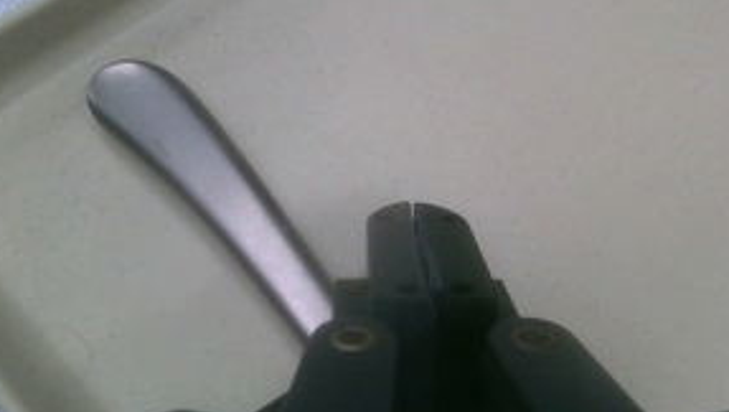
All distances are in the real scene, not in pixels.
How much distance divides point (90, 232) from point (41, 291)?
1.4 cm

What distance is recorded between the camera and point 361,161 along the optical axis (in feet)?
0.402

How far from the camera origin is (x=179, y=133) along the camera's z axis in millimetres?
116

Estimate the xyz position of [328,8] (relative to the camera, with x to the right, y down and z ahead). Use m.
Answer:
(-0.009, -0.048, 0.134)

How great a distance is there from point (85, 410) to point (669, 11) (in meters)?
0.166

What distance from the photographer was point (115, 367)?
0.336ft

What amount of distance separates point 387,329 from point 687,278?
87 mm

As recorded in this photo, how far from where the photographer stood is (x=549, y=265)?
0.120 metres

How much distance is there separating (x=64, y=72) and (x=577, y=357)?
11.6 centimetres

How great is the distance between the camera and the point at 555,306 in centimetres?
11.7

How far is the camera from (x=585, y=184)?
0.418 feet

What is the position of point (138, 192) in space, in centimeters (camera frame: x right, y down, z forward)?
(-4.7, -0.3, 11.4)

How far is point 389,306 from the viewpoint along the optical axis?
75 millimetres

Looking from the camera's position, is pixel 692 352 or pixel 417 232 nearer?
pixel 417 232

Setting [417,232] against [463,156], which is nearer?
[417,232]

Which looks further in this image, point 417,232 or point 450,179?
point 450,179

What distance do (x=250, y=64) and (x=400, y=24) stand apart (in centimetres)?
3.8

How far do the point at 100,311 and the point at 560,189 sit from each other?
101 mm

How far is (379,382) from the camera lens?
0.199ft

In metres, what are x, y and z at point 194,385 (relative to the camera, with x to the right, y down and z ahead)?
(-0.032, 0.034, 0.103)

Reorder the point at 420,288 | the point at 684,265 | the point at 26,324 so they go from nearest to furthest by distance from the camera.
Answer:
the point at 420,288, the point at 26,324, the point at 684,265

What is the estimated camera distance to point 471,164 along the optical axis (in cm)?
12.6

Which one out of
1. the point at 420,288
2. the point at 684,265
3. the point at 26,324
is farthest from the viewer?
the point at 684,265
